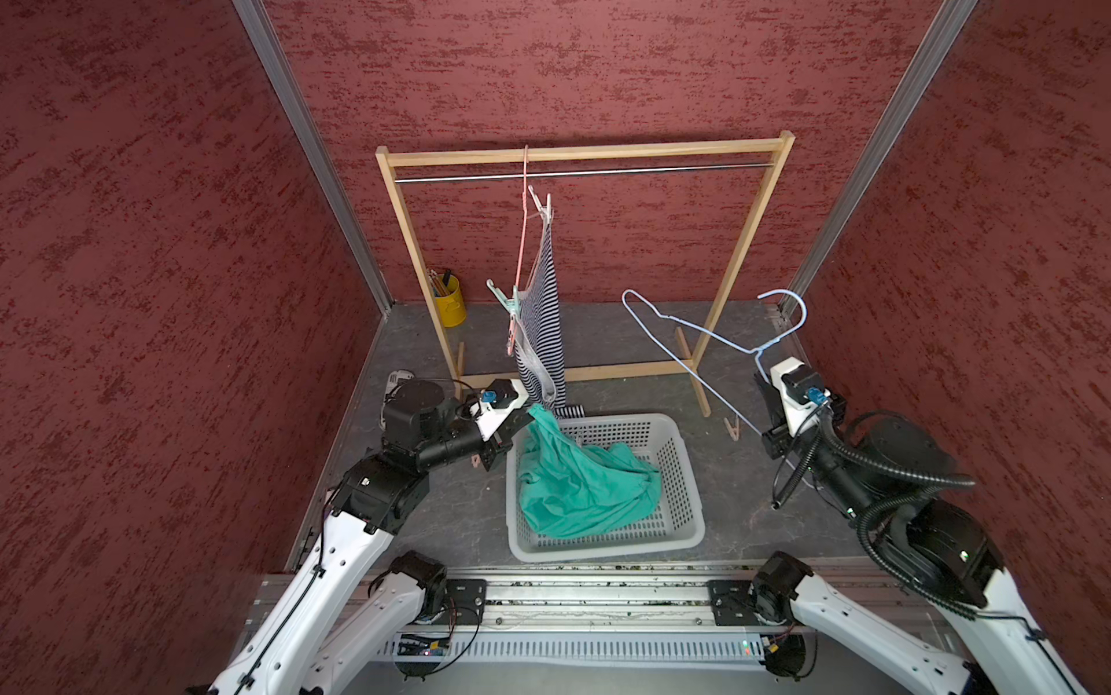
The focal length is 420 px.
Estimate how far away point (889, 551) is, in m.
0.41
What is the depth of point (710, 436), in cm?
97.4
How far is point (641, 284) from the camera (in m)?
1.21
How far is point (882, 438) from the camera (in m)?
0.40
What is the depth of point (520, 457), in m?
0.84
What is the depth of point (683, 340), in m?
1.13
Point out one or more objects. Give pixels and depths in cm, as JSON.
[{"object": "mint clothespin lower striped", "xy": [512, 305], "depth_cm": 60.7}, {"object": "yellow pencil cup", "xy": [452, 313], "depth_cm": 112.3}, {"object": "pink wire hanger", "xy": [511, 337], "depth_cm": 59.5}]
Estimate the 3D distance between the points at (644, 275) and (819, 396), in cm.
78.3
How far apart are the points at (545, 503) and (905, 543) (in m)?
0.54
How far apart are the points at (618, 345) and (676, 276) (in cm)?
25.9
